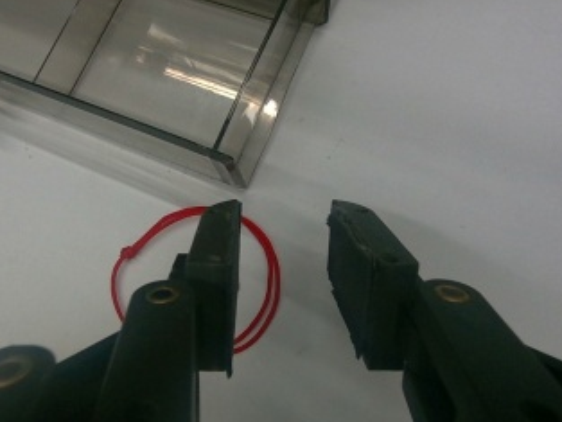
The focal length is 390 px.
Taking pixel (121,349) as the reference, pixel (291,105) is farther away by 3.4 inches.
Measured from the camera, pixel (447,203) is 5.2 inches away.
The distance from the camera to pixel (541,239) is 5.0 inches.
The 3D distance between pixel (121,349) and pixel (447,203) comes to 4.4 inches.
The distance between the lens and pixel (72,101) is 4.4 inches.
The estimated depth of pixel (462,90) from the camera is 5.6 inches.
